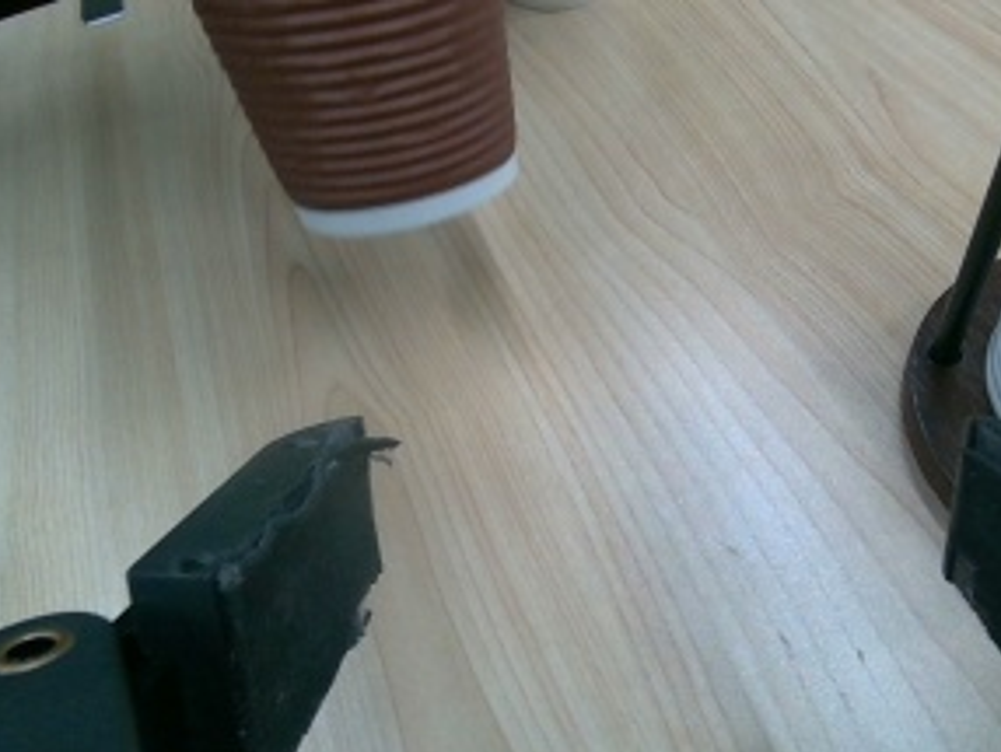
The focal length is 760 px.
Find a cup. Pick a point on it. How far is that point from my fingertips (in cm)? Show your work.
Where the fingertips would meet: pixel (660, 463), depth ≈ 11.2 cm
Cup: pixel (372, 78), depth ≈ 16.6 cm
Forward = object depth - fingertip depth = 16.6 - 11.2 = 5.4 cm
Right of the fingertips ≈ -5.9 cm
Down from the fingertips ≈ -8.1 cm
Total distance = √(forward² + right² + down²) = √(5.4² + (-5.9)² + (-8.1)²) = 11.4 cm
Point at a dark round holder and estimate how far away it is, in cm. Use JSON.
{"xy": [943, 393], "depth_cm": 19.8}
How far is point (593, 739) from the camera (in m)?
0.17
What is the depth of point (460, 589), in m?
0.20
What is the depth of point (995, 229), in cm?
16.2
